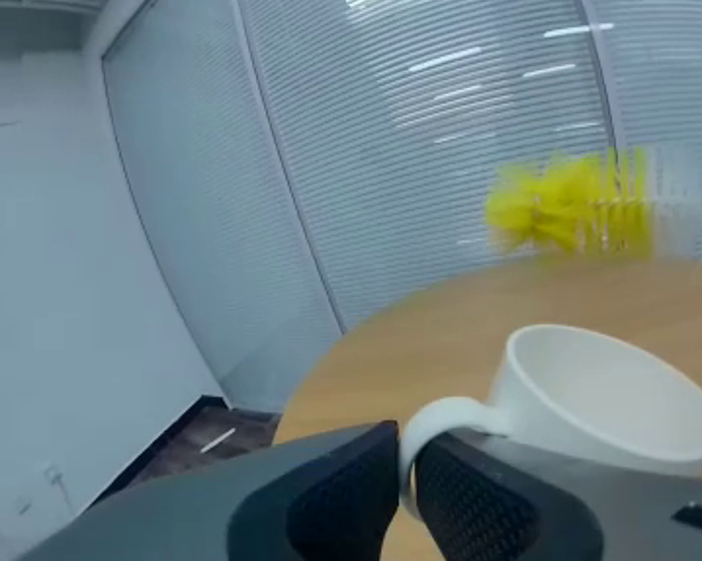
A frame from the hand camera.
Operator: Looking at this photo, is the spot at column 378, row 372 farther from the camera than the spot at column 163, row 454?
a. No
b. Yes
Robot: a
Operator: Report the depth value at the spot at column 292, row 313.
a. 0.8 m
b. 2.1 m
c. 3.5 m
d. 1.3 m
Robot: d
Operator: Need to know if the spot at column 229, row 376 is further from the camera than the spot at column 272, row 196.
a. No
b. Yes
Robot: b
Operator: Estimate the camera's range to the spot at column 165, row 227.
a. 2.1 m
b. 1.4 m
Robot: b
